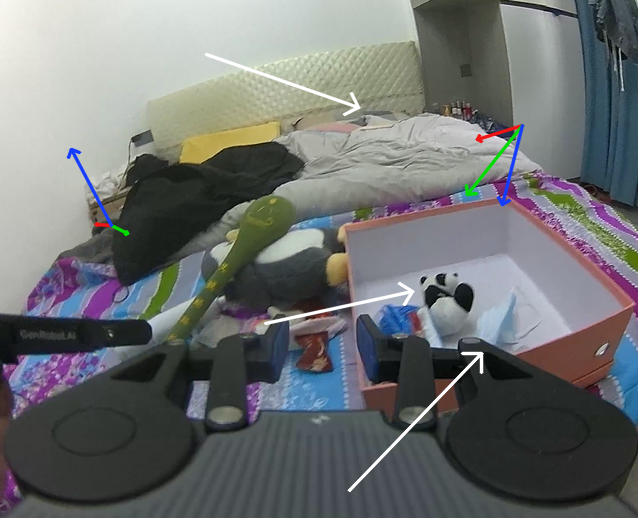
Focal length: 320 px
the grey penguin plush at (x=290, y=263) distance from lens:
51.5 cm.
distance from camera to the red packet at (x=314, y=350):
43.9 cm.
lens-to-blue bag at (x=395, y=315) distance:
38.2 cm.
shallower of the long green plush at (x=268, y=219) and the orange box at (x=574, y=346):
The orange box.
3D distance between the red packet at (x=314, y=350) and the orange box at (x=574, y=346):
32.8 cm.
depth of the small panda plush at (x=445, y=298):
42.8 cm.
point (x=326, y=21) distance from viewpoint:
167.9 cm.
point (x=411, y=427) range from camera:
5.5 cm.
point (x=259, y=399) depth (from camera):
40.5 cm.
